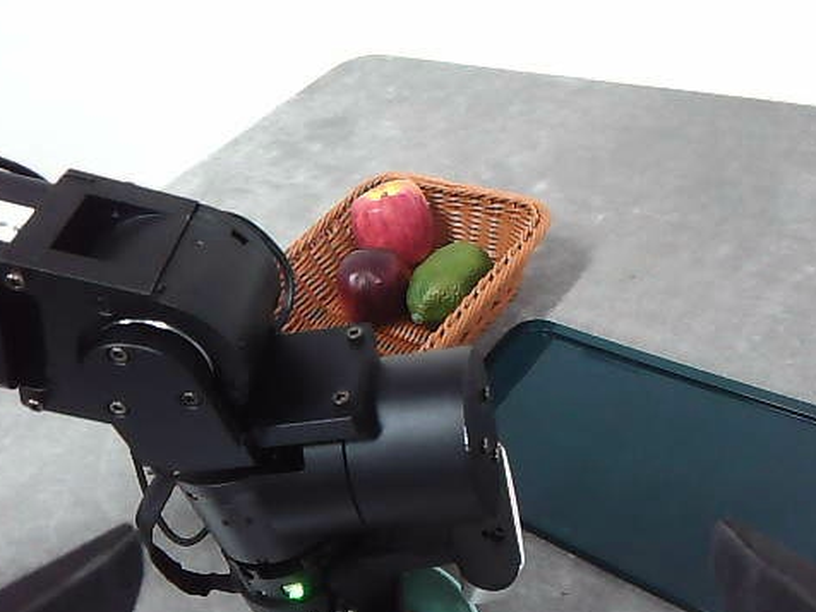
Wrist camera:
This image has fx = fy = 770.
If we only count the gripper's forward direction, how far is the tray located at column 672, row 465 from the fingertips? 32.2 cm
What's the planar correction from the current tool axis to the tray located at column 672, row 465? Right 15.3 cm, down 16.3 cm
